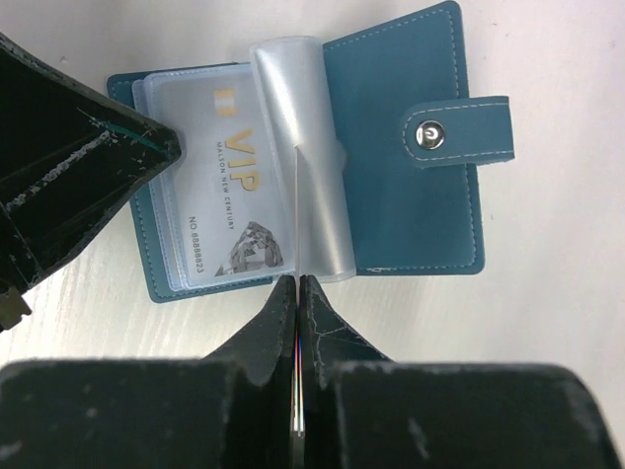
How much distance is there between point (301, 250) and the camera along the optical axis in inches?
7.15

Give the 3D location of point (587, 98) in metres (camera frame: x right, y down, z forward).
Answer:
(0.157, -0.077, 0.244)

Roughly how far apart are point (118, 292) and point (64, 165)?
0.09 metres

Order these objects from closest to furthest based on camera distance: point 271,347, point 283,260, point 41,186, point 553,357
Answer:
1. point 271,347
2. point 41,186
3. point 283,260
4. point 553,357

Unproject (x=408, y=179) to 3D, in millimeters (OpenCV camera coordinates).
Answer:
(37, -21, 166)

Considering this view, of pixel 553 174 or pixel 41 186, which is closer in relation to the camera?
pixel 41 186

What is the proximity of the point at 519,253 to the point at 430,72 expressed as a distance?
0.14 metres

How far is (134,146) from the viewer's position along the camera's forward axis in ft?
0.50

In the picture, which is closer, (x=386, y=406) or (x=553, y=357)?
(x=386, y=406)

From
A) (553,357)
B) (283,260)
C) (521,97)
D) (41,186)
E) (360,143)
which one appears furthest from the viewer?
(553,357)

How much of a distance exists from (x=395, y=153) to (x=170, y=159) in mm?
89

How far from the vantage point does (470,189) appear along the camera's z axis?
156mm

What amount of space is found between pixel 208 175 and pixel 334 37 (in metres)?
0.09

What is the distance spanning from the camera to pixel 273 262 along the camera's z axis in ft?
0.64

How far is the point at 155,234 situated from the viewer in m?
0.19

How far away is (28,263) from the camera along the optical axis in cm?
11.2

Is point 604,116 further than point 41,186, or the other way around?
point 604,116

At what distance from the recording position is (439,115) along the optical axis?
0.14 m

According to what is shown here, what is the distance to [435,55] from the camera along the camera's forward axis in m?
0.16

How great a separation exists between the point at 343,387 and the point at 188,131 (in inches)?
6.56

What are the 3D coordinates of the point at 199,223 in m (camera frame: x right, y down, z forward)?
(-0.050, -0.005, 0.187)

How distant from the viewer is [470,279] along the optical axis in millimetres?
244

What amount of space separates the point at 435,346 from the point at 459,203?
0.382 feet
